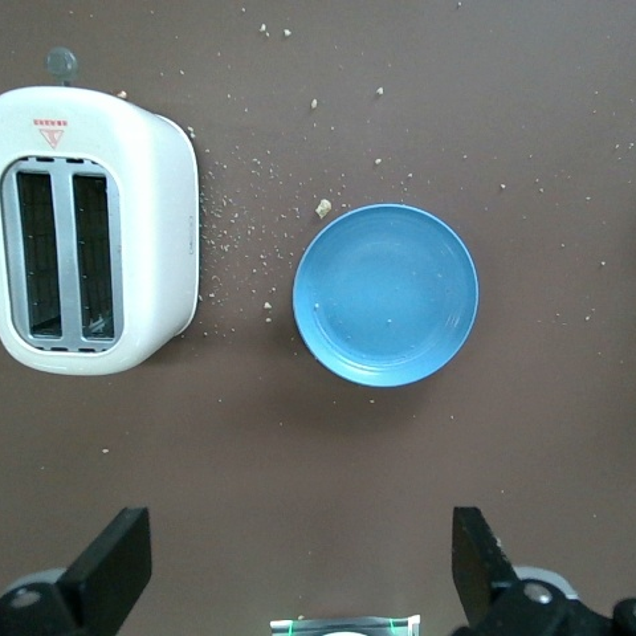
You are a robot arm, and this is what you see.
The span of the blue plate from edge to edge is 19.6 centimeters.
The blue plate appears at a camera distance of 56.1 centimeters.
